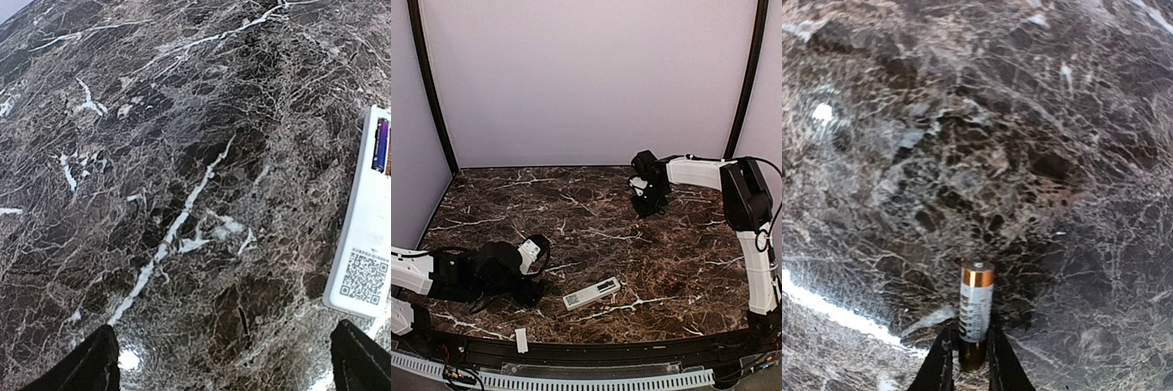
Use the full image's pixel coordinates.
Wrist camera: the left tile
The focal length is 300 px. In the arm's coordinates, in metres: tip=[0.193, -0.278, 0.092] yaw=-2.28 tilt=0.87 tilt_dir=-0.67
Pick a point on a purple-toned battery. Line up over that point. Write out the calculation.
Purple-toned battery: pixel (381, 144)
Going straight down, the gripper lands at: (233, 331)
Offset right in the picture ≈ 0.109 m
Offset up in the picture ≈ 0.112 m
Picture right, in the arm's axes = (cos(yaw), sin(yaw)) = (cos(-2.28), sin(-2.28)) = (-0.651, -0.759)
Picture up, in the arm's axes = (-sin(yaw), cos(yaw)) = (0.759, -0.651)
Move = offset right × picture right + offset up × picture up = 0.109 × (-0.651, -0.759) + 0.112 × (0.759, -0.651) = (0.014, -0.156) m
Target = tip + move = (0.193, -0.278) + (0.014, -0.156) = (0.207, -0.434) m
Distance to move = √(0.014² + (-0.156)²) = 0.157 m
Lined up before moving (within 0.02 m)? 0.157 ≥ 0.02, so no
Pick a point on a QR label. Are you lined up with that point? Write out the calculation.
QR label: pixel (364, 277)
Going straight down, the gripper lands at: (233, 331)
Offset right in the picture ≈ 0.077 m
Offset up in the picture ≈ 0.024 m
Picture right, in the arm's axes = (cos(yaw), sin(yaw)) = (cos(-2.28), sin(-2.28)) = (-0.651, -0.759)
Picture up, in the arm's axes = (-sin(yaw), cos(yaw)) = (0.759, -0.651)
Move = offset right × picture right + offset up × picture up = 0.077 × (-0.651, -0.759) + 0.024 × (0.759, -0.651) = (-0.032, -0.074) m
Target = tip + move = (0.193, -0.278) + (-0.032, -0.074) = (0.161, -0.352) m
Distance to move = √((-0.032)² + (-0.074)²) = 0.081 m
Lined up (within 0.02 m)? 0.081 ≥ 0.02, so no
